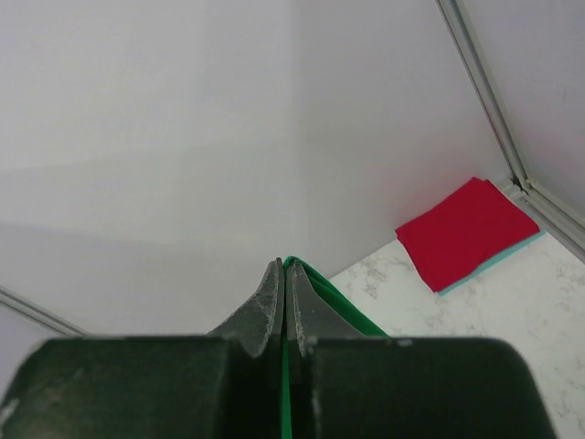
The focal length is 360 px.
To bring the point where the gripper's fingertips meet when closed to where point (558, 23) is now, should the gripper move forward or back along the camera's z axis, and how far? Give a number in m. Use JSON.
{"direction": "forward", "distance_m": 0.274}

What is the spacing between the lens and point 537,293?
61.9 cm

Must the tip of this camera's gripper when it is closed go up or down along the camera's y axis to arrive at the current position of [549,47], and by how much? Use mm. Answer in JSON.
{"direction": "up", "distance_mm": 247}

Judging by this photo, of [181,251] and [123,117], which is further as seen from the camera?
[181,251]

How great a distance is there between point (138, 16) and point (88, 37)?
0.315 feet

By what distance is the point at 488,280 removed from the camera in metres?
0.691

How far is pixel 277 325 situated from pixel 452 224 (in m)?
0.796

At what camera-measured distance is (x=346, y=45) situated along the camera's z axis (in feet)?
2.128

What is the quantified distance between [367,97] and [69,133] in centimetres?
59.5

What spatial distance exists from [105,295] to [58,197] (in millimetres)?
311

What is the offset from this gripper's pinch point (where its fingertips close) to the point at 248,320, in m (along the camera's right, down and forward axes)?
(-0.008, 0.004, -0.062)

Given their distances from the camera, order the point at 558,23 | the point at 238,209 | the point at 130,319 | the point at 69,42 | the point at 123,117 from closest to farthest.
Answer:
the point at 558,23 → the point at 69,42 → the point at 123,117 → the point at 238,209 → the point at 130,319

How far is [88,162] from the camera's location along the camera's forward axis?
737mm

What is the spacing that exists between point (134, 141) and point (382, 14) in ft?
1.734

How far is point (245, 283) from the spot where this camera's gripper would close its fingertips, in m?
0.843

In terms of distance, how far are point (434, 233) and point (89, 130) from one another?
0.762 meters

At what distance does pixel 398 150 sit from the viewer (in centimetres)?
77.8

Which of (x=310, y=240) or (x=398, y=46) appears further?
(x=310, y=240)

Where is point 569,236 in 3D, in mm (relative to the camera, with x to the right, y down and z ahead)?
(523, 30, 663)

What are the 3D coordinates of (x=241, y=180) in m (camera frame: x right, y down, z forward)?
(-0.109, -0.088, 0.791)

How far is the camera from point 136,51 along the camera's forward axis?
0.628 meters

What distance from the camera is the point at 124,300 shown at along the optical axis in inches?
38.21

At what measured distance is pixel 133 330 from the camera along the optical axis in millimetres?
1044

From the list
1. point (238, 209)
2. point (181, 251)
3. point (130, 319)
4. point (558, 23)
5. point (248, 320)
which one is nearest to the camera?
point (248, 320)

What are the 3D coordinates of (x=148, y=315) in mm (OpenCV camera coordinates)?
(-406, 272, 1013)

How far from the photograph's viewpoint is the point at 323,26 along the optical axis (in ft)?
2.064

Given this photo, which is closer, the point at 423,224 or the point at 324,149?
the point at 324,149
